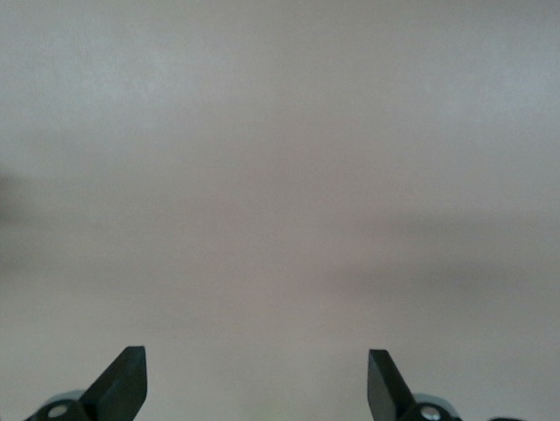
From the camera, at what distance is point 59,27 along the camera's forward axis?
0.516m

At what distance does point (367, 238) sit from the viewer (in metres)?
0.576

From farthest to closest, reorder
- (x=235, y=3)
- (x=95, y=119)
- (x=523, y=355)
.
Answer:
(x=523, y=355)
(x=95, y=119)
(x=235, y=3)

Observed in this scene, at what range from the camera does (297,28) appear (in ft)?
1.680

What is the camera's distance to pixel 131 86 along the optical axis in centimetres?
53.1

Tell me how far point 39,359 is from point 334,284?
1.663ft

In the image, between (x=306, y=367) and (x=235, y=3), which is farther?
(x=306, y=367)

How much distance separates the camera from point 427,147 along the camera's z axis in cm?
54.4

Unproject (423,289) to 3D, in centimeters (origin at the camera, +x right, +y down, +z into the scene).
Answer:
(22.9, 12.6, 59.3)

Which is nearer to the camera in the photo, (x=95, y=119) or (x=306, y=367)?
(x=95, y=119)

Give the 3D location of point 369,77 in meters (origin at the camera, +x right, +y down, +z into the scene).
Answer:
(0.124, -0.184, 0.525)

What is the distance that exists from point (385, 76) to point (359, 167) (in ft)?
0.426

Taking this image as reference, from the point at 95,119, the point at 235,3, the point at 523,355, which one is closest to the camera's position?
the point at 235,3

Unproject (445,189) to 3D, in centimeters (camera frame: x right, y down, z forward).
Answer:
(24.6, -3.2, 55.8)

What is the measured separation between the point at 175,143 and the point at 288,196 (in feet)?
0.594

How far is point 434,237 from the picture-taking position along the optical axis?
22.61 inches

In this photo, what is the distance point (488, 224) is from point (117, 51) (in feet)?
1.946

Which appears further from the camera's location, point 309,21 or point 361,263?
point 361,263

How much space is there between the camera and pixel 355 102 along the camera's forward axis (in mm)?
532

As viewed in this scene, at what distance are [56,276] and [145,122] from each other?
28.6 centimetres

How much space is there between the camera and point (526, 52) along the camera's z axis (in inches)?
20.28

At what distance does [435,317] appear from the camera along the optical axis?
1.980 ft

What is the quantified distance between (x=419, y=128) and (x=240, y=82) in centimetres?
26.1
